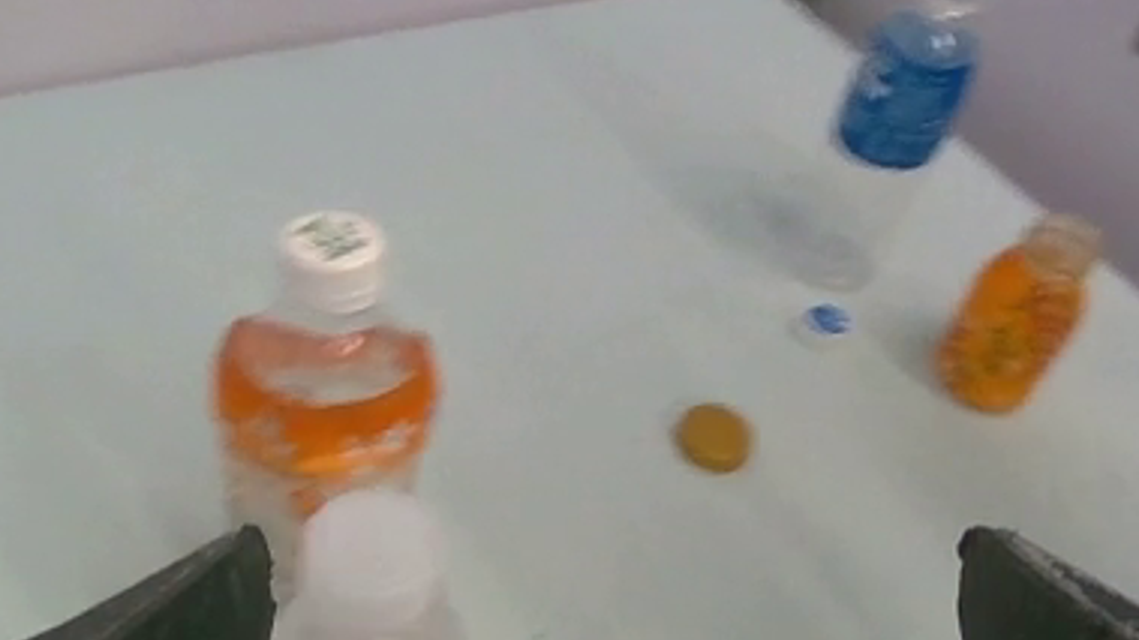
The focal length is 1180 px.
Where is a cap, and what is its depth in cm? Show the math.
Pixel: (332, 253)
Edges: (280, 262), (383, 262)
Size in pixels = 383 - 280 = 103 px
True size: about 2.9 cm
Distance = focal length * true size / size in pixels = 1180 * 2.9 / 103 = 33.2 cm
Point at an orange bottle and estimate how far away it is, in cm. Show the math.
Pixel: (1020, 313)
Edges: (967, 405), (1074, 217)
Size in pixels = sqrt((1074 - 967)^2 + (405 - 217)^2) = 216 px
True size: about 12.0 cm
Distance = focal length * true size / size in pixels = 1180 * 12.0 / 216 = 65.6 cm
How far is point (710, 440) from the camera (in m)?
0.613
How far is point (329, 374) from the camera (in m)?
0.354
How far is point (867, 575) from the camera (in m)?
0.588
